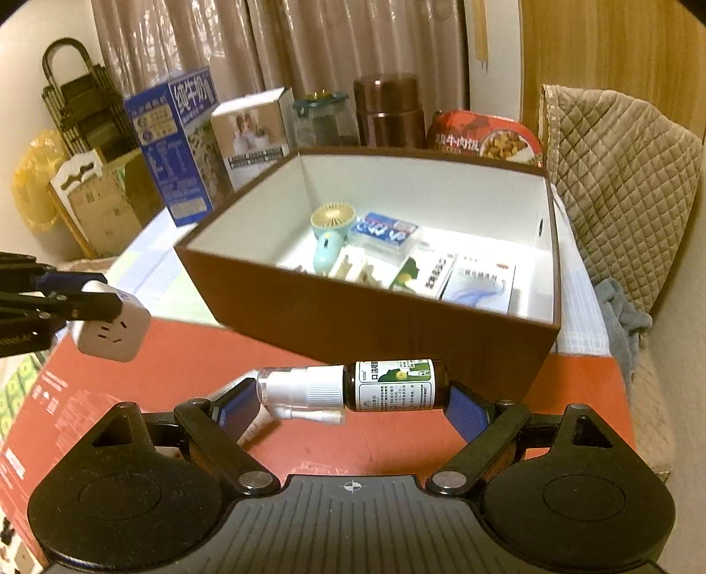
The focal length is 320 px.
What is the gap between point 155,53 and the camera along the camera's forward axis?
1085mm

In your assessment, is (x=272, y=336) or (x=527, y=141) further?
(x=527, y=141)

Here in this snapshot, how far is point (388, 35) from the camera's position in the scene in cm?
97.4

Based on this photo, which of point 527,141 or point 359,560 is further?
point 527,141

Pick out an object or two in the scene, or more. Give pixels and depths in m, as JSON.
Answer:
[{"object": "red carton", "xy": [309, 442], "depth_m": 0.264}, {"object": "adapter", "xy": [113, 329], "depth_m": 0.170}, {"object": "brown spray bottle", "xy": [388, 384], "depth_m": 0.124}, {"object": "quilted chair cover", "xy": [618, 186], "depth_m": 0.455}]

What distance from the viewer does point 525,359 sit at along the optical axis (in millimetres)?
192

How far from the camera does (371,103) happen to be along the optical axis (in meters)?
0.44

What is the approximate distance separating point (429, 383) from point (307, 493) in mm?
79

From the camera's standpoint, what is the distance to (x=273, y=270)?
9.43 inches

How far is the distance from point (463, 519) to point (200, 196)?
2.012 feet

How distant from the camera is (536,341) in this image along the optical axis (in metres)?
0.18

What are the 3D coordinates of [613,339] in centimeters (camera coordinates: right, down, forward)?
(44.5, 5.7, 43.4)

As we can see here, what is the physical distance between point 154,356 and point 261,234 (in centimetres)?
21.0

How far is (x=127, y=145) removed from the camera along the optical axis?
1.44 meters

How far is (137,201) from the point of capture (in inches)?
39.97

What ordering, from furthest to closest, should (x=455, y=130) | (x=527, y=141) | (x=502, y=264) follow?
(x=455, y=130)
(x=527, y=141)
(x=502, y=264)

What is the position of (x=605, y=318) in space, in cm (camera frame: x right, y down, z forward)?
(44.7, 2.2, 45.9)

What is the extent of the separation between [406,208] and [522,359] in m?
0.29
